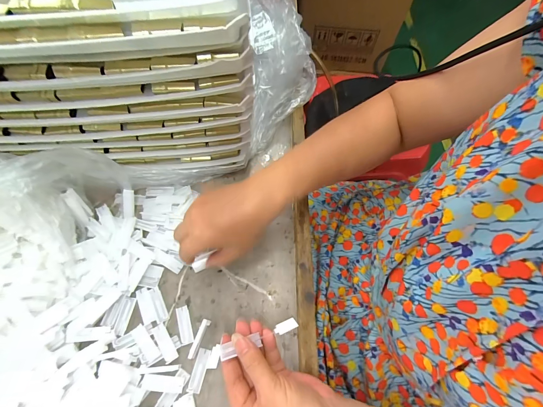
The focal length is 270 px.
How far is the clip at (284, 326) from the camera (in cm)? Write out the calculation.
Endpoints: (274, 332), (296, 321)
Real size ≈ 2.6 cm
Size in the image = √((296 − 274)² + (332 − 321)²) = 25 px
Distance from the camera = focal length × real size / size in the image = 270 × 2.6 / 25 = 28.1 cm
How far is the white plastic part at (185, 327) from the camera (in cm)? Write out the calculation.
Endpoints: (181, 306), (188, 344)
Real size ≈ 4.5 cm
Size in the image = √((188 − 181)² + (344 − 306)²) = 39 px
Distance from the camera = focal length × real size / size in the image = 270 × 4.5 / 39 = 31.2 cm
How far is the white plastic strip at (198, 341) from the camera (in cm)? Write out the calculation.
Endpoints: (207, 319), (188, 359)
Real size ≈ 5.1 cm
Size in the image = √((207 − 188)² + (359 − 319)²) = 44 px
Distance from the camera = focal length × real size / size in the image = 270 × 5.1 / 44 = 31.3 cm
